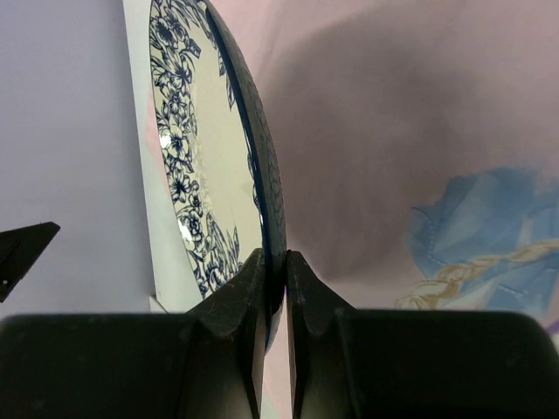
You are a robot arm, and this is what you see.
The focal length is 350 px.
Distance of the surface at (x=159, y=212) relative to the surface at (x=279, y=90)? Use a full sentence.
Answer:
The 3D distance between the surface at (x=279, y=90) and the surface at (x=159, y=212) comes to 44.6 centimetres.
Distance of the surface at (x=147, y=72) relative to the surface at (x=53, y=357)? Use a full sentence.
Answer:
The 3D distance between the surface at (x=53, y=357) and the surface at (x=147, y=72) comes to 68.2 centimetres.
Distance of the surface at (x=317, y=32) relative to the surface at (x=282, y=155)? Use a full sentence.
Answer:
The 3D distance between the surface at (x=282, y=155) and the surface at (x=317, y=32) comes to 10.8 centimetres.
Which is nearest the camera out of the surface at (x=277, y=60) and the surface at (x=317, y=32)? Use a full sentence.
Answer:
Depth-wise, of the surface at (x=277, y=60) and the surface at (x=317, y=32), the nearer is the surface at (x=317, y=32).
